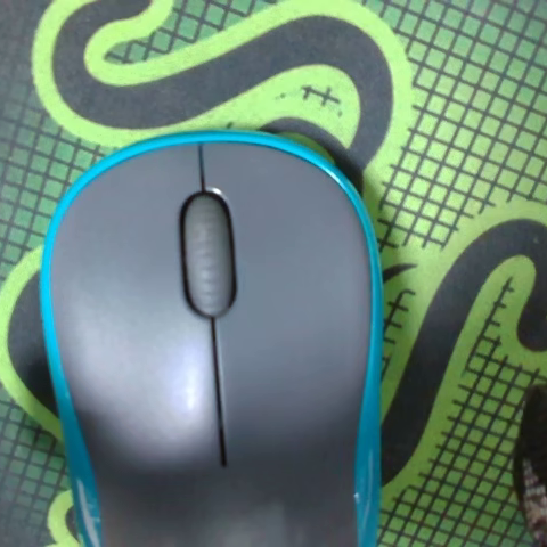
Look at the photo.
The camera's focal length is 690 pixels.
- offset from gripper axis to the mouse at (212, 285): left: 0.4 centimetres, up: 3.4 centimetres
